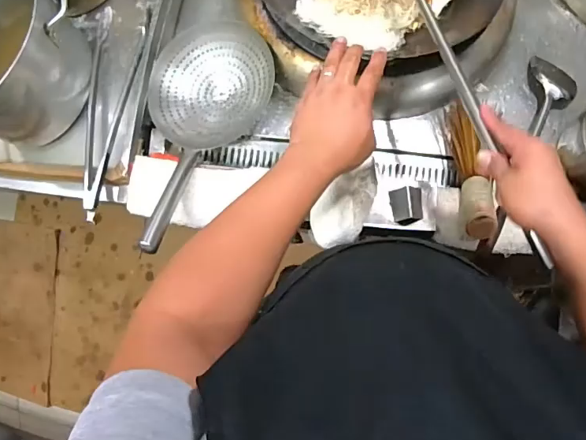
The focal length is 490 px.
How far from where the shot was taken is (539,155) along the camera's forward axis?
44.5 centimetres

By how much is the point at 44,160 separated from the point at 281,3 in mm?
522

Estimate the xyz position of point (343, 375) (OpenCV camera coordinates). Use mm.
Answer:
(27, 90, 271)

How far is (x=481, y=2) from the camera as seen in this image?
698 millimetres

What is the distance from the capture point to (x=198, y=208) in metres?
0.782

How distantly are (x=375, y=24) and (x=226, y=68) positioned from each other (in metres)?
0.302

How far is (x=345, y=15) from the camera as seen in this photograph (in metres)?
0.722

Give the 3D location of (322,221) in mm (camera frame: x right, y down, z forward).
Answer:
(43, 3, 713)

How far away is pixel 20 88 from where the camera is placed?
0.664 meters

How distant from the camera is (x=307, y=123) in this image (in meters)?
0.557

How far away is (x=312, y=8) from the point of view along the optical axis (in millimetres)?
720

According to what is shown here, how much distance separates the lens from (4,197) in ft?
5.209

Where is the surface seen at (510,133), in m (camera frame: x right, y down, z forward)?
(0.232, -0.091, 0.477)

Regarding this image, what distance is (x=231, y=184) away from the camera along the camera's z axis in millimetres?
793
